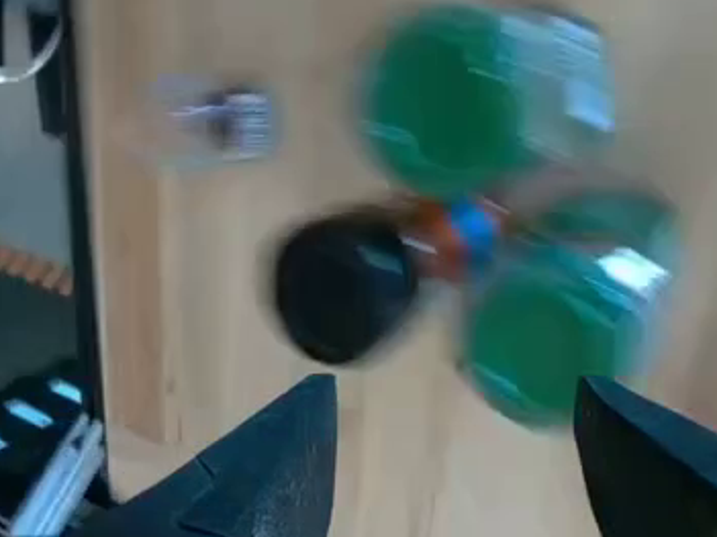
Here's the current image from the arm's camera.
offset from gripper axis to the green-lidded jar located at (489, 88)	right 10 millimetres / up 46 millimetres
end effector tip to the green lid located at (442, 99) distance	79 millimetres
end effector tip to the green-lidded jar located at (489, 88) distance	77 millimetres
